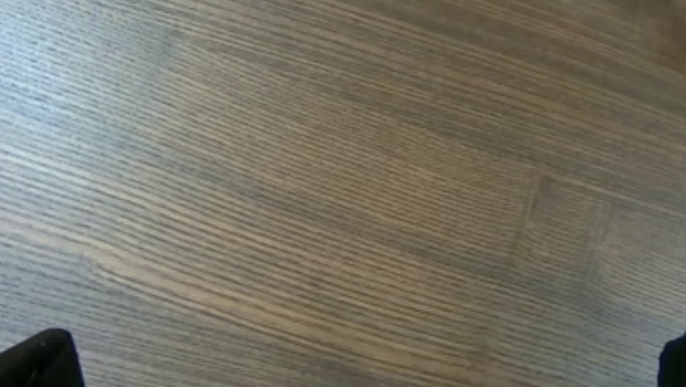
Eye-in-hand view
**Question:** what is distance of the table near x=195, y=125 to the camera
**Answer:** 0.246m

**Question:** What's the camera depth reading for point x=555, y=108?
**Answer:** 0.265m

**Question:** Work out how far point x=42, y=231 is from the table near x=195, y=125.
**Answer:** 0.068m

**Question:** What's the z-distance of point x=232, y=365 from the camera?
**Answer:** 0.247m

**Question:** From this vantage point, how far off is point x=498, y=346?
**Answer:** 0.260m

